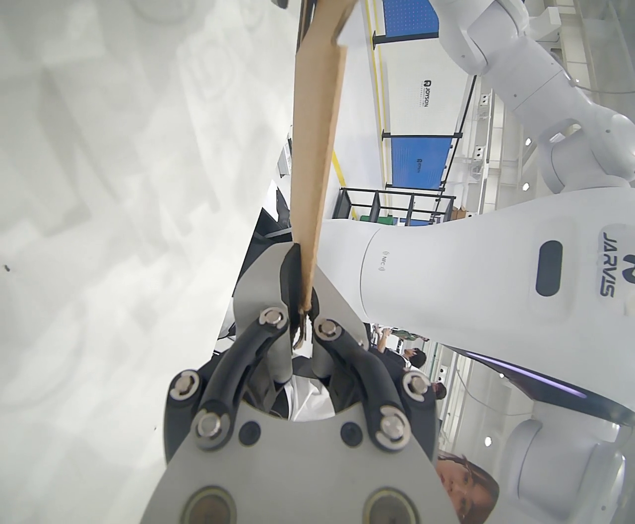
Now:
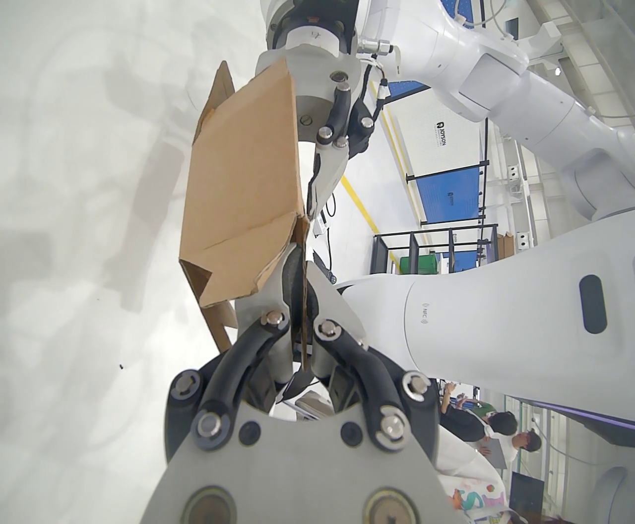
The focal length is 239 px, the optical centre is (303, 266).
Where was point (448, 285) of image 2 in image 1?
[412, 237]
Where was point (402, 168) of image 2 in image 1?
[380, 122]
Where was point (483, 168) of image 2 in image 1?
[455, 141]
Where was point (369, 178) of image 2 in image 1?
[346, 125]
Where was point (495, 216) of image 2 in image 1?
[452, 191]
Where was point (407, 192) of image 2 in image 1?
[380, 150]
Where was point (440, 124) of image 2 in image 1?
[428, 82]
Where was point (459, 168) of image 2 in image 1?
[434, 136]
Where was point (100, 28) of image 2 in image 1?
out of view
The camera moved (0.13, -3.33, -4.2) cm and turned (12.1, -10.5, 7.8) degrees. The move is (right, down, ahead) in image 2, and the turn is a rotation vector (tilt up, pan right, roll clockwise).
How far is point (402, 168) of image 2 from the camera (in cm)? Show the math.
Same point in image 1: (380, 122)
Lens distortion: small
Corrected for the turn = (380, 122) rotated by (-12.1, 10.5, -7.8) degrees = (404, 165)
Shift in y = 165 - 168 = -3 px, too small to triangulate
Depth ≈ 351.8 cm
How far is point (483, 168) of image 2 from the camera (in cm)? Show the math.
Same point in image 1: (455, 141)
Lens distortion: too large to triangulate
Depth ≈ 322.5 cm
